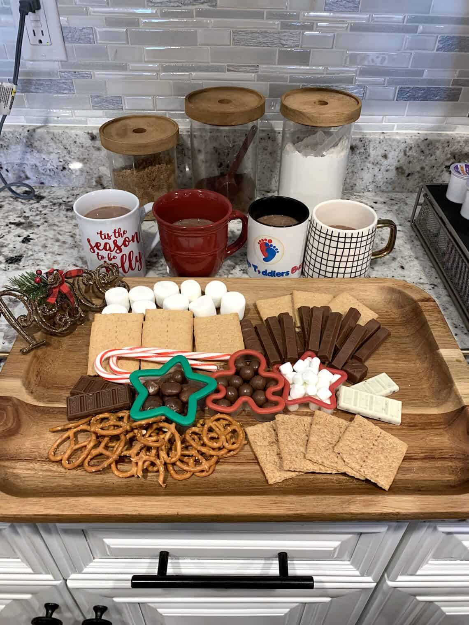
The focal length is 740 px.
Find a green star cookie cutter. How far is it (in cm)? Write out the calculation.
Pixel: (165, 408)
Edge pixels: (135, 399), (216, 383)
Apparent size = sqrt((216 - 135)**2 + (399 - 383)**2) = 83 px
Actual size ~ 9.1 cm
Distance = focal length * actual size / apparent size = 740 * 9.1 / 83 = 81.1 cm
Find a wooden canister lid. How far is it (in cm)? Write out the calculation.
Pixel: (320, 106)
Edge pixels: (280, 104), (361, 109)
Apparent size = sqrt((361 - 280)**2 + (109 - 104)**2) = 81 px
Actual size ~ 10.5 cm
Distance = focal length * actual size / apparent size = 740 * 10.5 / 81 = 95.9 cm
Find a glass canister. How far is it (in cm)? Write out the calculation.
Pixel: (226, 140)
Edge pixels: (221, 87), (234, 208)
Apparent size = sqrt((234 - 221)**2 + (208 - 87)**2) = 122 px
Actual size ~ 17.3 cm
Distance = focal length * actual size / apparent size = 740 * 17.3 / 122 = 104.9 cm
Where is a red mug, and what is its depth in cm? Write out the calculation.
Pixel: (198, 239)
Edge pixels: (179, 188), (214, 274)
Apparent size = sqrt((214 - 179)**2 + (274 - 188)**2) = 93 px
Actual size ~ 11.9 cm
Distance = focal length * actual size / apparent size = 740 * 11.9 / 93 = 94.7 cm
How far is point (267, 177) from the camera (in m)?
1.138
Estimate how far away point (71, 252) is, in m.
1.038
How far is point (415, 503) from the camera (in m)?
0.742
